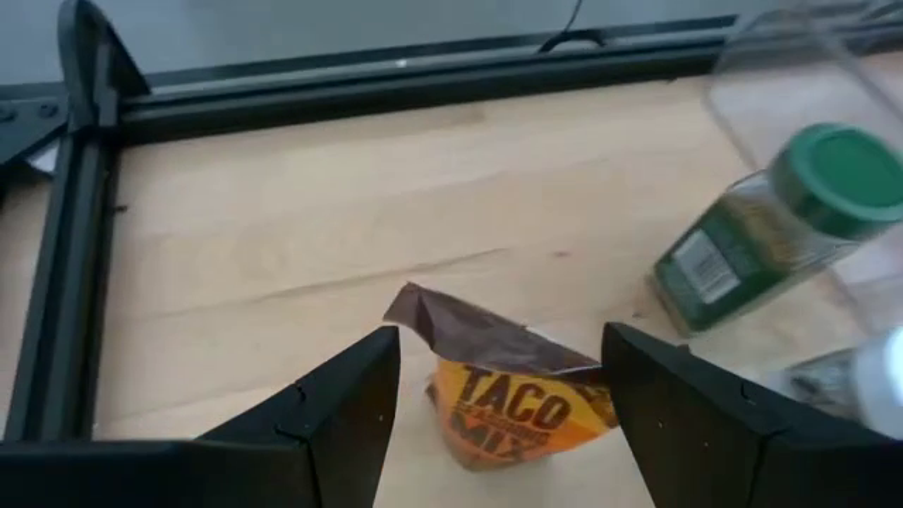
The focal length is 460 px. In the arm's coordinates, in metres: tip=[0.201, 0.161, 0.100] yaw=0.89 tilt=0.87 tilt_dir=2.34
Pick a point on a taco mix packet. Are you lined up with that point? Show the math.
Taco mix packet: at (515, 388)
Spot straight below the gripper: (444, 421)
Offset right in the picture ≈ 0.004 m
Offset up in the picture ≈ -0.011 m (measured in the arm's xy plane; from this camera angle, the point appears above the landing spot)
Picture right, in the arm's axes = (cos(yaw), sin(yaw)) = (cos(0.89), sin(0.89)) = (0.629, 0.777)
Picture up, in the arm's axes = (-sin(yaw), cos(yaw)) = (-0.777, 0.629)
Move = offset right × picture right + offset up × picture up = 0.004 × (0.629, 0.777) + (-0.011) × (-0.777, 0.629) = (0.011, -0.004) m
Goal = tip + move = (0.201, 0.161) + (0.011, -0.004) = (0.212, 0.157) m
Length of the move = √(0.011² + (-0.004)²) = 0.012 m
Lined up (within 0.02 m)? 0.012 < 0.02, so yes
